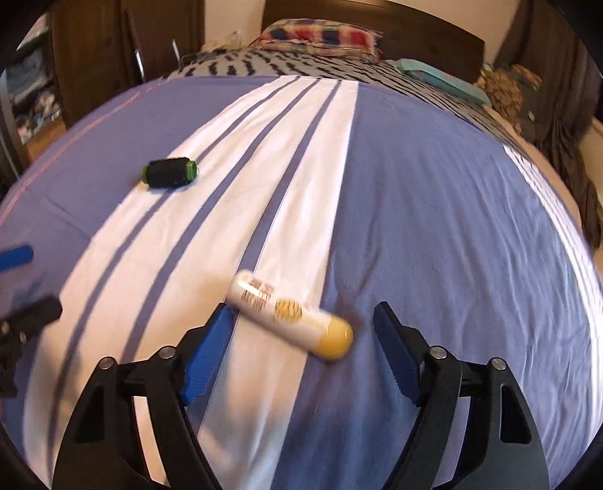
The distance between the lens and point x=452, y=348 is 11.3 centimeters.
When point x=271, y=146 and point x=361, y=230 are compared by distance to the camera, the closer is point x=361, y=230.
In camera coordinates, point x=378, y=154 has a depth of 23.6 centimeters.
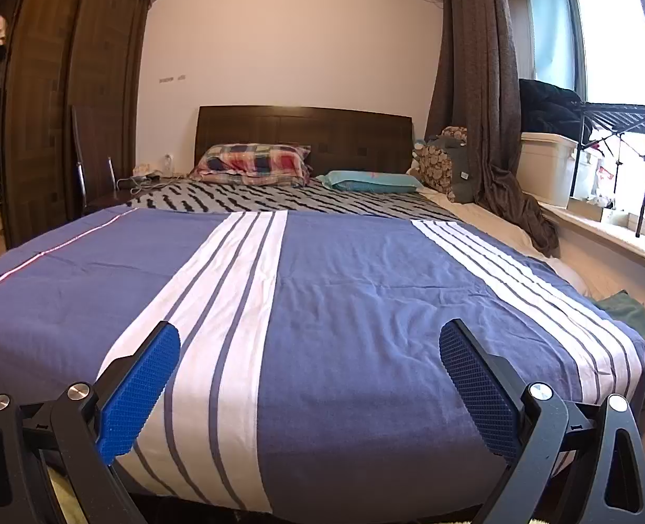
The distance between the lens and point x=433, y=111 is 199.0 centimeters.
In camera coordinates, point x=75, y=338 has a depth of 34.4 centimeters.
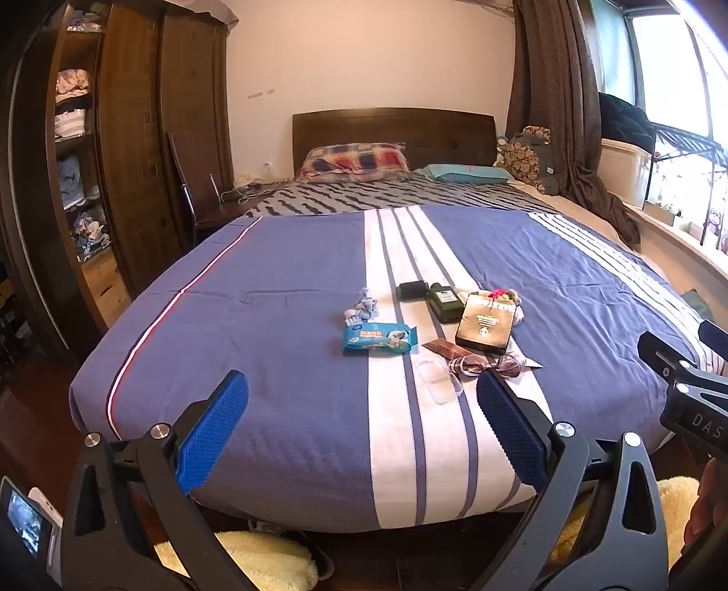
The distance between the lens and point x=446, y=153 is 175.9 centimeters.
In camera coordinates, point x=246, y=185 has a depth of 188.1 centimeters.
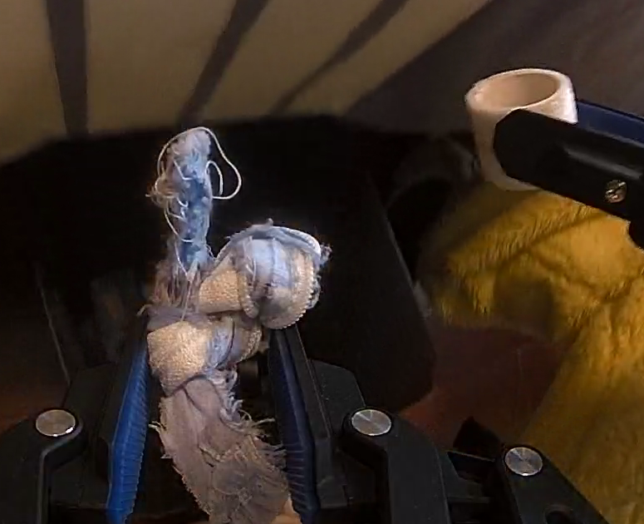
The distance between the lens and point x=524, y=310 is 37.6 centimeters.
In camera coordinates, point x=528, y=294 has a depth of 36.8 centimeters.
